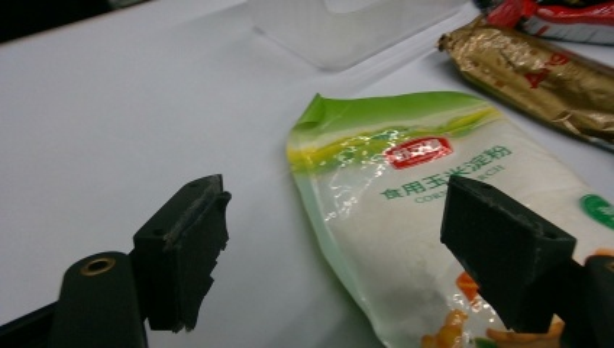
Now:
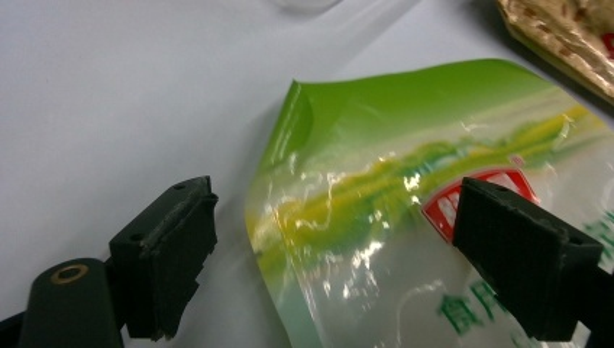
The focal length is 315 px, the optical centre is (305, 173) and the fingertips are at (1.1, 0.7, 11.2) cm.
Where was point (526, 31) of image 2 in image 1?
[473, 74]
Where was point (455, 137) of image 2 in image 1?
[411, 124]
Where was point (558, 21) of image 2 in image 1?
[494, 68]
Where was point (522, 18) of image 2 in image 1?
[470, 67]
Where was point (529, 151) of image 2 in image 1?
[455, 130]
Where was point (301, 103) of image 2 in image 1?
[319, 104]
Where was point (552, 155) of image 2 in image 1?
[469, 131]
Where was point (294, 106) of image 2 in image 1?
[315, 107]
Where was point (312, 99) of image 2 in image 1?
[327, 105]
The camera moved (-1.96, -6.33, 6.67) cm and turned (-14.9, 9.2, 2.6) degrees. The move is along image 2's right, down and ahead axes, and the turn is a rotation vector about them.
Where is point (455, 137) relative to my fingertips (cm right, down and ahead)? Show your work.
In image 1: (411, 124)
Lens distortion: small
With the camera's turn undone = (411, 124) rotated by (14.9, -9.2, -2.6) degrees = (359, 34)
Disparity in y = 34 - 137 = -103 px
Pixels from centre = 34 - 173 = -139 px
Depth = (focal length · move down - pixels from centre · move ahead) / disparity = (315 · (-6.33) - (-139) · 6.67) / (-103) = (-1993.95 - (-927.13)) / (-103) = -1066.82 / (-103) = 10.4 cm
Right of the camera = (x - centre x) · depth / focal length = (455 - 305) · 10.4 / 315 = 5.0 cm
Down from the camera = (y - centre y) · depth / focal length = (137 - 173) · 10.4 / 315 = -1.2 cm
From the fingertips = (right, down, depth) - fingertips = (5.0, -1.2, 10.4) - (1.1, 0.7, 11.2) = (3.9, -1.9, -0.8) cm
Is that point where the fingertips would close? no
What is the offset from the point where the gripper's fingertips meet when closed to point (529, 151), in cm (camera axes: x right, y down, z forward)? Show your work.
In image 1: (455, 130)
Lens distortion: small
With the camera's turn undone = (455, 130) rotated by (14.9, -9.2, -2.6) degrees = (401, 41)
Disparity in x = 401 - 529 = -128 px
Pixels from centre = 401 - 305 = 96 px
Depth = (focal length · move right - pixels from centre · move ahead) / disparity = (315 · (-1.96) - 96 · 6.67) / (-128) = (-617.4 - 640.32) / (-128) = -1257.72 / (-128) = 9.8 cm
Right of the camera = (x - centre x) · depth / focal length = (529 - 305) · 9.8 / 315 = 7.0 cm
Down from the camera = (y - centre y) · depth / focal length = (151 - 173) · 9.8 / 315 = -0.7 cm
From the fingertips = (right, down, depth) - fingertips = (7.0, -0.7, 9.8) - (1.1, 0.7, 11.2) = (5.9, -1.4, -1.4) cm
Is that point where the fingertips would close? no
